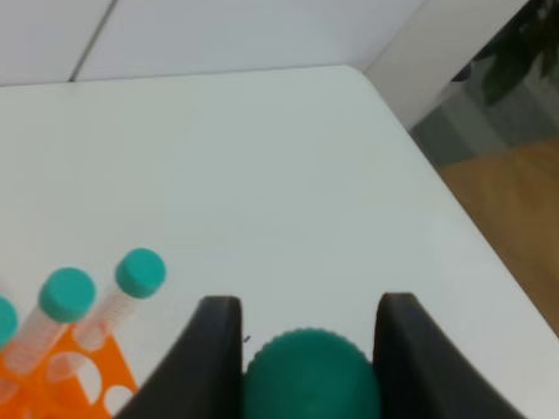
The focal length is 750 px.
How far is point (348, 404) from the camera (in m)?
0.105
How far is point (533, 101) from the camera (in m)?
3.143
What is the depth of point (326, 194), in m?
0.616
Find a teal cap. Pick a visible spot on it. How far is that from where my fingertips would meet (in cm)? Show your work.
Where the fingertips would meet: pixel (309, 349), depth: about 12.4 cm
Teal cap: pixel (310, 397), depth: about 10.4 cm
Forward = object depth - fingertip depth = 10.4 - 12.4 = -2.0 cm
Right of the fingertips: about 0.0 cm
Down from the fingertips: about 0.2 cm
Distance = sqrt(forward^2 + right^2 + down^2) = sqrt((-2.0)^2 + 0.0^2 + 0.2^2) = 2.0 cm
